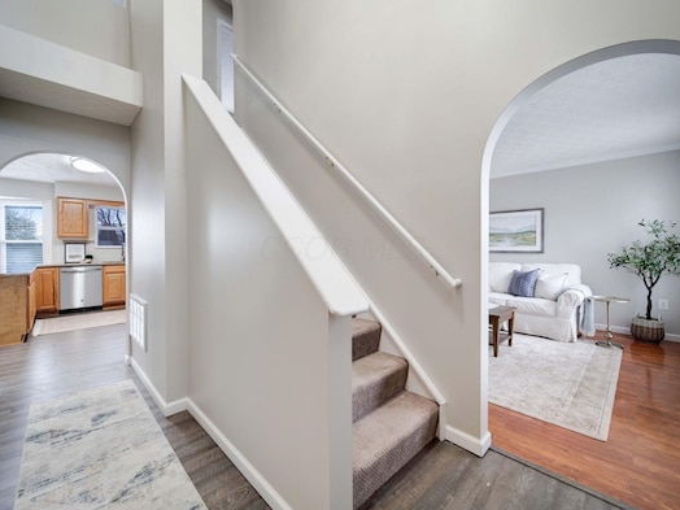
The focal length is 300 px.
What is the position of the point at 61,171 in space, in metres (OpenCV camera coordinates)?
(-4.78, -1.43, 5.13)

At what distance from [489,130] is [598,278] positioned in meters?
4.47

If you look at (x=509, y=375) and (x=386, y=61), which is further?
(x=509, y=375)

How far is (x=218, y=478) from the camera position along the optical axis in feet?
5.34

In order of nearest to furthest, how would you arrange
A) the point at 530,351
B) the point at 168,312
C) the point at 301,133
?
1. the point at 168,312
2. the point at 301,133
3. the point at 530,351

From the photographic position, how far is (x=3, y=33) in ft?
6.75

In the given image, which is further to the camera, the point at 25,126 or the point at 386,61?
the point at 25,126

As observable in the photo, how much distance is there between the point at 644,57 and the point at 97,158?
15.6 ft

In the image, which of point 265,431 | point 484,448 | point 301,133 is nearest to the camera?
point 265,431

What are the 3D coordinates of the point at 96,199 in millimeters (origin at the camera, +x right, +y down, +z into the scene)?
(-4956, -1146, 6097)

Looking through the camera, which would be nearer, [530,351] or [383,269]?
[383,269]

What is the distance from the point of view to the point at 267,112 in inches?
119

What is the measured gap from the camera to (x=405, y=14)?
195 centimetres

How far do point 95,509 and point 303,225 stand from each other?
1.67 metres

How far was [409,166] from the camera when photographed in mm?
1986

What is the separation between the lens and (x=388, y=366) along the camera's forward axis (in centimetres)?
198

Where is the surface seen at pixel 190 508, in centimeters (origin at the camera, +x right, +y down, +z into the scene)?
(-71, 119, 145)

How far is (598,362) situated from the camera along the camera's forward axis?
10.6 ft

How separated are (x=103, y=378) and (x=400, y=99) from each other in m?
3.53

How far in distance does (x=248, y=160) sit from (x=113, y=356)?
126 inches

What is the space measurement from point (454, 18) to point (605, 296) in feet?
15.2

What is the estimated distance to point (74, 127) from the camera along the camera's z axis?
280 cm

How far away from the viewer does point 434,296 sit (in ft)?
6.29
